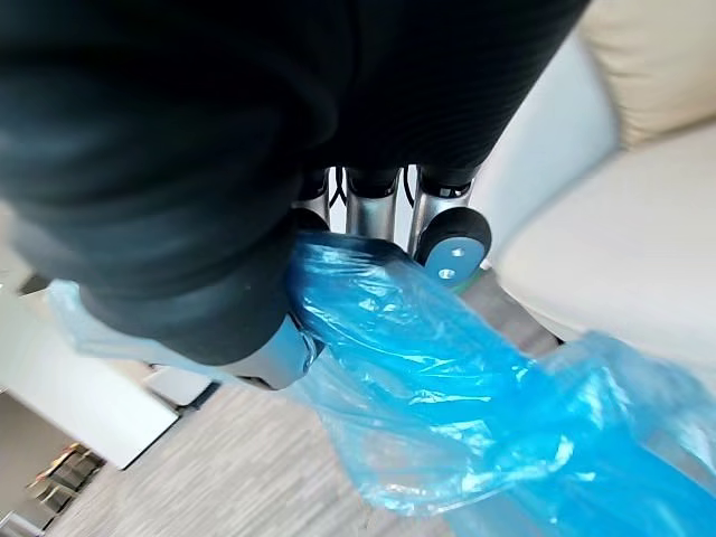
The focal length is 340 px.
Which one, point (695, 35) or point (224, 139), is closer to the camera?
point (224, 139)

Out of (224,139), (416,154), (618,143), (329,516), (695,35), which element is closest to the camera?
(224,139)

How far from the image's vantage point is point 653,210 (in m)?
0.517

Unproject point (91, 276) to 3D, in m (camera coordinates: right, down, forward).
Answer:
(-0.043, -0.001, 0.057)

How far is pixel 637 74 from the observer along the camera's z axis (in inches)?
24.67

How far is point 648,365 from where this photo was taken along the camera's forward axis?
0.113 metres

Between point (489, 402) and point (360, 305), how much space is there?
0.050 meters

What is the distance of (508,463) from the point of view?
0.100m

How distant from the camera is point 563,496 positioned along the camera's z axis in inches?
3.80

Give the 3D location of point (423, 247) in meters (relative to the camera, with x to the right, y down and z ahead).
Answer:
(0.030, -0.014, 0.136)

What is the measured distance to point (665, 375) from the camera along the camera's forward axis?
11.3cm

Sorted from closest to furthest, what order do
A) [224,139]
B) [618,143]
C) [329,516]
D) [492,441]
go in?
[224,139] < [492,441] < [618,143] < [329,516]

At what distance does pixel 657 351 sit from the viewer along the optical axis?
459 mm

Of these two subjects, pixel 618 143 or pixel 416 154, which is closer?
pixel 416 154

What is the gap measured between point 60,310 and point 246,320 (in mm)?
73

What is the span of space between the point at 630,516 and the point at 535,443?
0.031 meters

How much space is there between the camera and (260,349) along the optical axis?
0.294 ft

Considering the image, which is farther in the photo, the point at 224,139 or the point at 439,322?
the point at 439,322

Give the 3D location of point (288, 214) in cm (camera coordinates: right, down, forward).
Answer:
(-1.3, -1.5, 7.3)

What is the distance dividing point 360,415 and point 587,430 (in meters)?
0.068

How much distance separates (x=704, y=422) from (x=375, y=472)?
4.31 inches

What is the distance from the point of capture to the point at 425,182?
12.1cm
